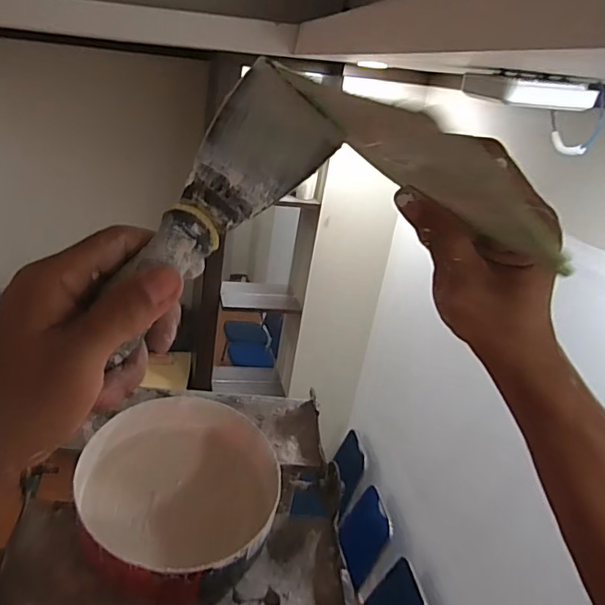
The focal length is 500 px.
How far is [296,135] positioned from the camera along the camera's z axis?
0.26 metres

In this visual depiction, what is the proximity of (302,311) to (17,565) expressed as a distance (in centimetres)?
261.6

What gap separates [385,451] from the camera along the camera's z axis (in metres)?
2.81

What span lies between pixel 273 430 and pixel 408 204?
13.30 inches

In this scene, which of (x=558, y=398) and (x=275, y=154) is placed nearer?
(x=275, y=154)

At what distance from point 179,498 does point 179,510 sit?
0.042 ft

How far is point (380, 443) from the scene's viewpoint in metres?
2.85

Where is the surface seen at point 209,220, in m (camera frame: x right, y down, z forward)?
(-0.048, -0.041, 0.244)

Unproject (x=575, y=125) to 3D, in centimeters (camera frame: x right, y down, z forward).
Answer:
(65.9, -44.0, 132.5)

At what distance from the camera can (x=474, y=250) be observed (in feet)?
0.92

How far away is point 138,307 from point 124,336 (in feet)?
0.05

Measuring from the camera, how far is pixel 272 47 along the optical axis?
1787 millimetres

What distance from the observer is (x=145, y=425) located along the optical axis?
48.3 cm

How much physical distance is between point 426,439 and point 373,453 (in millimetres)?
380

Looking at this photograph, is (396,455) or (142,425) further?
(396,455)

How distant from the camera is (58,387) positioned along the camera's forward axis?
0.648 feet

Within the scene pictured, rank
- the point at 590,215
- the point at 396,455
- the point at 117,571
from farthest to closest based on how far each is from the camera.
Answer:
the point at 396,455
the point at 590,215
the point at 117,571

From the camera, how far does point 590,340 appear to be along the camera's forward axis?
149.4 cm

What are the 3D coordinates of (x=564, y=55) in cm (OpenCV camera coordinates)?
(55.5, -53.9, 115.5)

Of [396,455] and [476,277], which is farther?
[396,455]

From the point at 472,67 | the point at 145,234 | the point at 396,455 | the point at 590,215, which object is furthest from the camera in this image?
the point at 396,455

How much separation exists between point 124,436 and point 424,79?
2.08m

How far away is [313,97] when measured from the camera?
10.08 inches
